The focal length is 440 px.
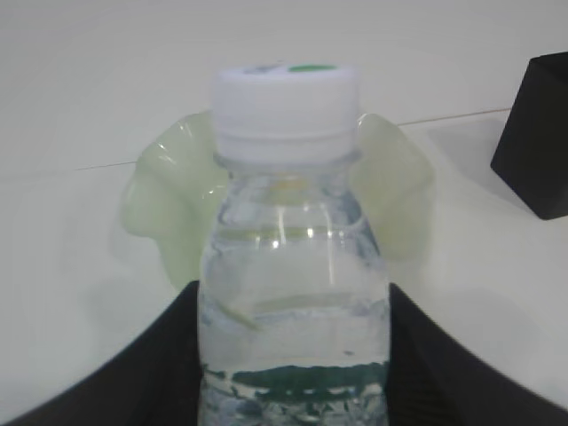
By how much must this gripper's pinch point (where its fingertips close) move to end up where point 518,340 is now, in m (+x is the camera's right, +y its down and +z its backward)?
(0.144, 0.057, -0.155)

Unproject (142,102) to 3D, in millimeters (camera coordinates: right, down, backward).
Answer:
(-162, -109, -498)

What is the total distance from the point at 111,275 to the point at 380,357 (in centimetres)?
26.3

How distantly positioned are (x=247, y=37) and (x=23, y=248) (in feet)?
1.33

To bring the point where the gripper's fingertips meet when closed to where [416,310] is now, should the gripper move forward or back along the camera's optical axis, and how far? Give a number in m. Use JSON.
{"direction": "back", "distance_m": 0.020}

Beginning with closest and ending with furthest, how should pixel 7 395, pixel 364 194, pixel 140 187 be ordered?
pixel 7 395 < pixel 140 187 < pixel 364 194

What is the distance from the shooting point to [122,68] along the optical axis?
1.827 ft

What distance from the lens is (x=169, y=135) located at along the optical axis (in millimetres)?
354

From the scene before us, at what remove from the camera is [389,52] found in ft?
1.86

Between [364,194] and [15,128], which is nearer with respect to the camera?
[364,194]

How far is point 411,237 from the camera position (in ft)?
1.11

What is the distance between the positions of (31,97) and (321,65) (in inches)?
13.44

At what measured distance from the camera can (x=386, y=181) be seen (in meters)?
0.35

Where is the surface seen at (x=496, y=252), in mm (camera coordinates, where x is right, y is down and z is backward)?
(157, 40, -326)

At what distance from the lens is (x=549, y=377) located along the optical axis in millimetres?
257

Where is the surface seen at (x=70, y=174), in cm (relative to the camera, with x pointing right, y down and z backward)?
(-19.9, -2.2, -40.8)

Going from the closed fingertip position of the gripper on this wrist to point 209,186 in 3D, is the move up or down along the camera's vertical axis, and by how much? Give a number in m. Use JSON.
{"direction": "up", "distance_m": 0.042}

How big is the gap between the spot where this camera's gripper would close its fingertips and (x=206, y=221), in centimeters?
24.2

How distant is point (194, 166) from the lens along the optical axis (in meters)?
0.37

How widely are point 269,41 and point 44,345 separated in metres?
0.46

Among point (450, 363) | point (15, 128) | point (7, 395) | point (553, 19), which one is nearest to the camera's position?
point (450, 363)

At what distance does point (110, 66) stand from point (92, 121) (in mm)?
125

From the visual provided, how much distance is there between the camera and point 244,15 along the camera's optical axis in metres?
0.67

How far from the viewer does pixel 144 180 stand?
12.64 inches

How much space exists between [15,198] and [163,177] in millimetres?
151

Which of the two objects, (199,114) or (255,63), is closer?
(199,114)

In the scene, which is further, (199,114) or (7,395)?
(199,114)
